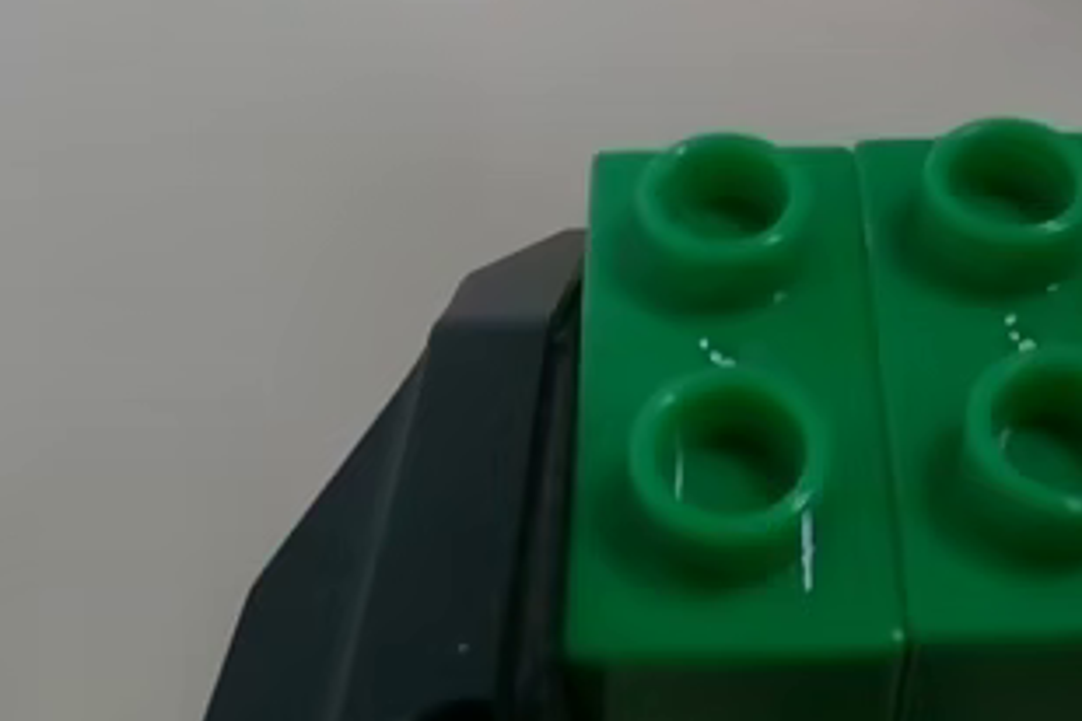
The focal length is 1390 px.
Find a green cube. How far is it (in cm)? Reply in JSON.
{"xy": [737, 617], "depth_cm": 6.3}
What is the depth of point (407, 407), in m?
0.072
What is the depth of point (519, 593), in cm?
6.2
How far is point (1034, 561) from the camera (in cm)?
6.4
